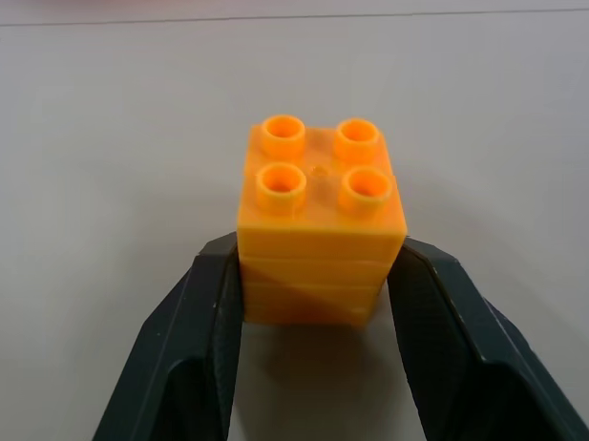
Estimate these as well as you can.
Question: Distance of the surface at (x=317, y=256) from the lens? Answer in a sentence.
Answer: As far as I can tell, the surface at (x=317, y=256) is 0.077 m from the camera.

Question: Does the surface at (x=281, y=287) or the surface at (x=450, y=323) sit farther from the camera? Answer in a sentence.
Answer: From the camera's viewpoint, the farther of the surface at (x=281, y=287) and the surface at (x=450, y=323) is the surface at (x=281, y=287).

Question: If I'm looking through this camera, how far away is the surface at (x=293, y=148)? Answer in a sentence.
Answer: Looking through the camera, the surface at (x=293, y=148) is about 0.082 m away.

Question: Depth reading at the surface at (x=258, y=429)? Answer in a sentence.
Answer: Seen from the camera, the surface at (x=258, y=429) lies at a depth of 0.078 m.

Question: what is distance of the surface at (x=234, y=380) to the camera
Answer in a sentence.
Answer: The range from the camera to the surface at (x=234, y=380) is 0.078 m.

Question: I want to know how far the surface at (x=79, y=332) is from the camera. Tell me briefly.
Answer: The depth at the surface at (x=79, y=332) is 0.090 m.

Question: how far the surface at (x=234, y=380) from the surface at (x=317, y=256)
Answer in a sentence.
Answer: The segment joining the surface at (x=234, y=380) and the surface at (x=317, y=256) has a length of 0.031 m.

